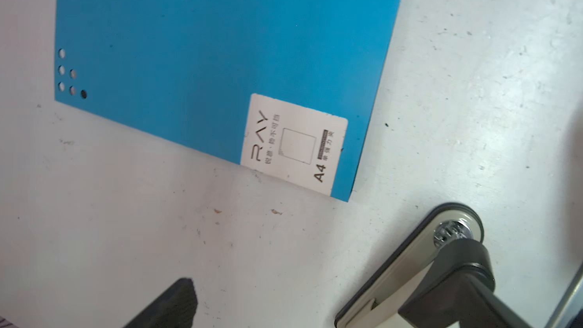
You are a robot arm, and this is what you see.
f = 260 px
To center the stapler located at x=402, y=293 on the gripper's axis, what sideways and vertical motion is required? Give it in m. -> The in-plane displacement from the gripper axis to the stapler located at x=402, y=293 amounts to 0.061 metres right and 0.086 metres down.
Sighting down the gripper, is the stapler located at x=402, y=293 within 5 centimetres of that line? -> No
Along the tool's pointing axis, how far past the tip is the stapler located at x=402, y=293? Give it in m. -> In the gripper's forward direction, the gap from the tips to the stapler located at x=402, y=293 measures 0.062 metres.
